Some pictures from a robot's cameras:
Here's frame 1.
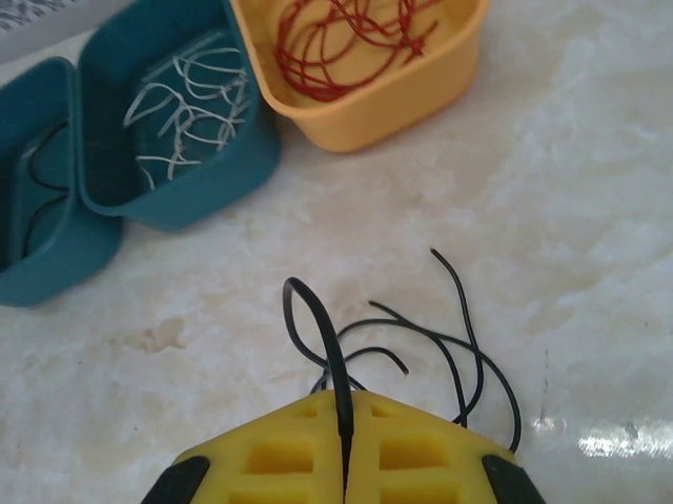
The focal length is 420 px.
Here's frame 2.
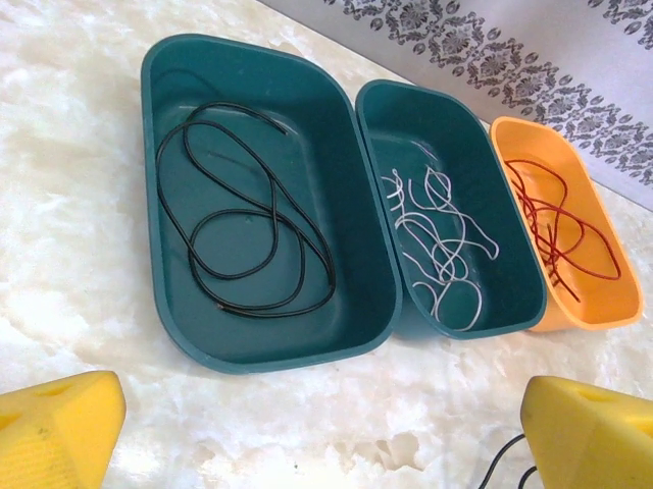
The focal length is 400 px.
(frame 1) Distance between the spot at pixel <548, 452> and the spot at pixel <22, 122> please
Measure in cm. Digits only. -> 58.1
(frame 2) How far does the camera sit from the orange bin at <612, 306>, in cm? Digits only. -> 44.4
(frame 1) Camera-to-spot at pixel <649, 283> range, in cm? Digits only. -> 22.6
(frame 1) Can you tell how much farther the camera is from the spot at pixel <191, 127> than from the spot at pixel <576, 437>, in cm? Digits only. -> 18.6
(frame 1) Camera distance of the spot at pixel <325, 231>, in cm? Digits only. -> 31.0
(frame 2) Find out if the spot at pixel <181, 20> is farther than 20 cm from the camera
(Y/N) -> Y
